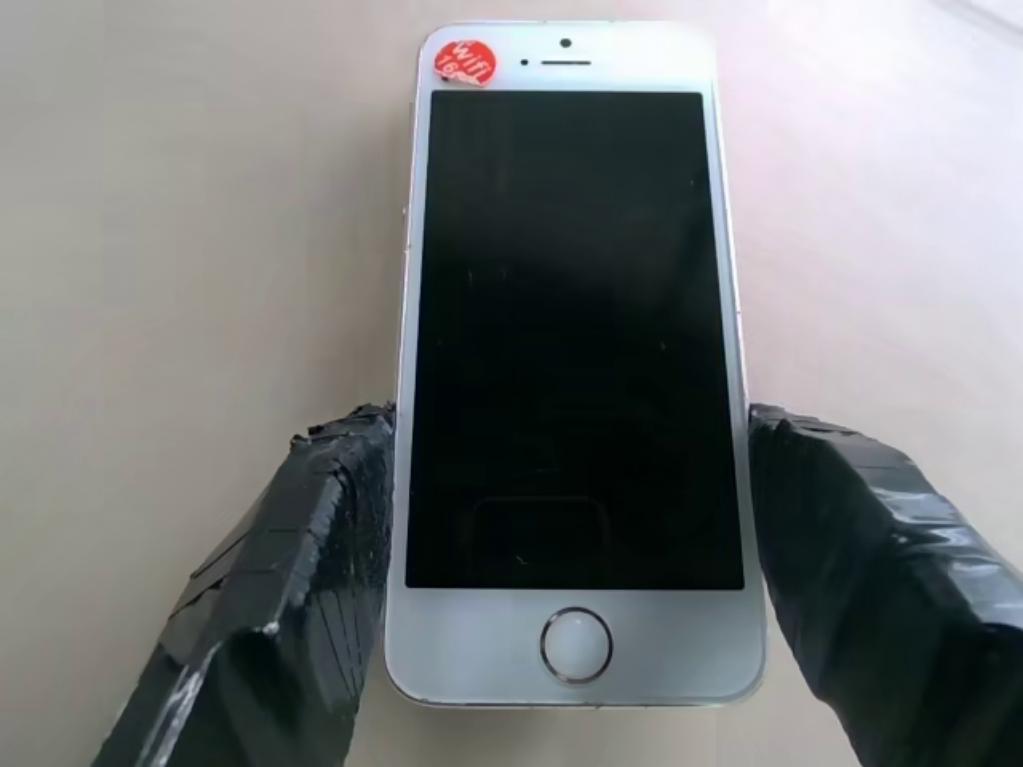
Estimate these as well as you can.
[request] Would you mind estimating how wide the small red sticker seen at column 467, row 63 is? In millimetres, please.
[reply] 11 mm.
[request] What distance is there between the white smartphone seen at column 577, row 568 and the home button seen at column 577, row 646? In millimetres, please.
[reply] 10 mm.
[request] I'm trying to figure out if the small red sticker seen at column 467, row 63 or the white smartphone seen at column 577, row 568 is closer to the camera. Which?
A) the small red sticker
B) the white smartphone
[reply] B) the white smartphone
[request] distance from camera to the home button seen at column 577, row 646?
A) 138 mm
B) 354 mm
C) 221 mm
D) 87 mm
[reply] D) 87 mm
